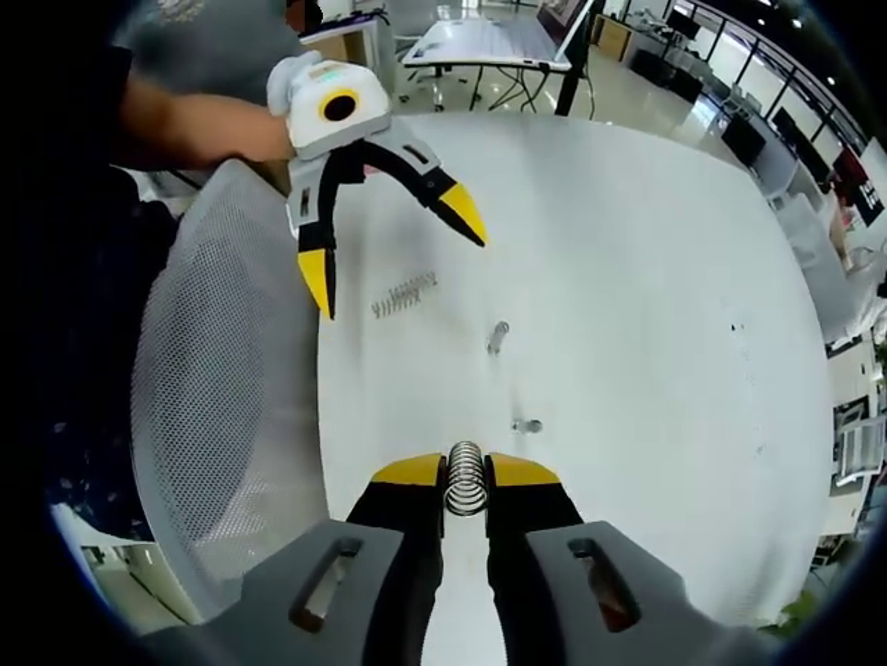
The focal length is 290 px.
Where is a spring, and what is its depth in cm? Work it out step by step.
Position in the image: (405, 294)
Edge pixels: (373, 310), (435, 282)
Span in pixels = √((435 − 373)² + (310 − 282)²) = 68 px
Actual span ≈ 7.5 cm
Distance from the camera = focal length × actual span / span in pixels = 290 × 7.5 / 68 = 32.0 cm
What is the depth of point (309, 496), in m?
0.240
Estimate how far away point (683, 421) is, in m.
0.264
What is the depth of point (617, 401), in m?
0.276
